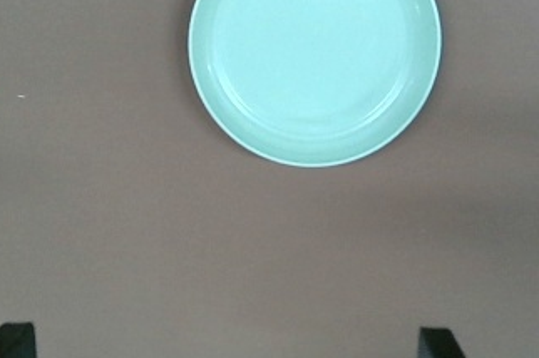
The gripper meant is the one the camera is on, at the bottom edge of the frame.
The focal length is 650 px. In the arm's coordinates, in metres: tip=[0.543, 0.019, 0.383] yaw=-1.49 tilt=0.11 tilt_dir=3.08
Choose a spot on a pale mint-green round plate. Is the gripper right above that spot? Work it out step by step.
Pale mint-green round plate: pixel (313, 27)
Spot straight below the gripper: (264, 77)
Error right in the image ≈ 0.041 m
Error up in the image ≈ 0.041 m
Image right, in the arm's axes = (cos(yaw), sin(yaw)) = (cos(-1.49), sin(-1.49)) = (0.081, -0.997)
Image up, in the arm's axes = (-sin(yaw), cos(yaw)) = (0.997, 0.081)
Move = error right · image right + error up · image up = 0.041 · (0.081, -0.997) + 0.041 · (0.997, 0.081) = (0.044, -0.038) m
Goal = tip + move = (0.543, 0.019) + (0.044, -0.038) = (0.587, -0.019) m
Length of the move = √(0.044² + (-0.038)²) = 0.058 m
Lined up (within 0.02 m)? 0.058 ≥ 0.02, so no
